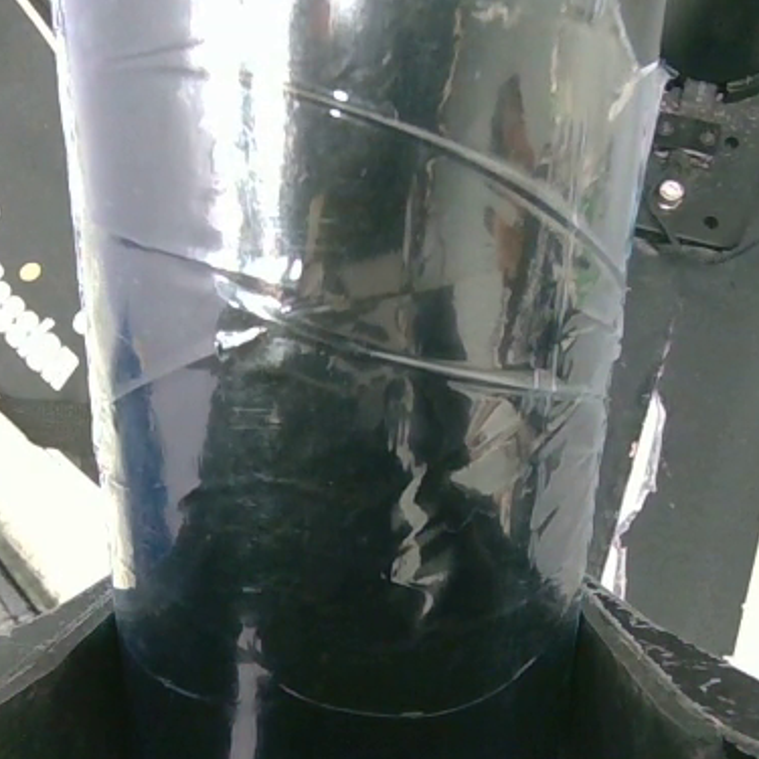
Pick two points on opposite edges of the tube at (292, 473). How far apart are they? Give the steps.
Real size: about 6.1 cm
Opposite edges: (104, 473), (596, 473)
Size in the image = 596 - 104 = 492 px
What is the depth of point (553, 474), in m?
0.096
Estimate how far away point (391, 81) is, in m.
0.071
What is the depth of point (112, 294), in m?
0.085
